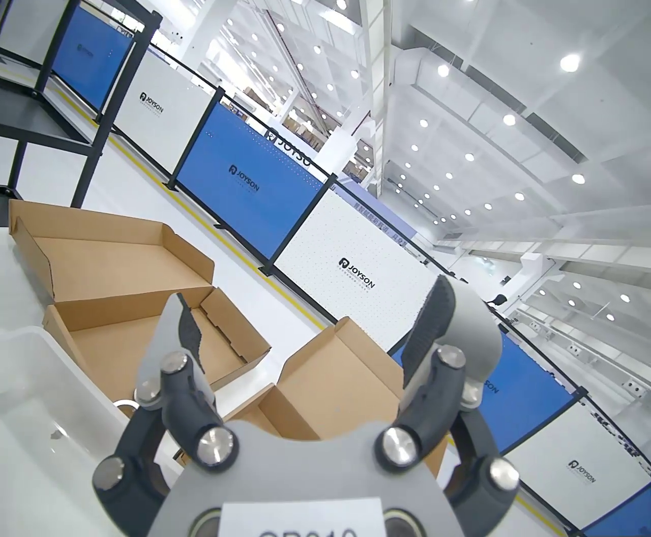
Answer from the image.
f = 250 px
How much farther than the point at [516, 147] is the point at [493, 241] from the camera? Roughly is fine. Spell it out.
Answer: Two hundred seventeen centimetres.
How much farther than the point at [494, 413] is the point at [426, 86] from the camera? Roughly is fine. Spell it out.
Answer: One hundred eighty-six centimetres.
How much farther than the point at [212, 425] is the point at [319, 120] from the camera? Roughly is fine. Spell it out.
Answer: Five hundred thirty-three centimetres.
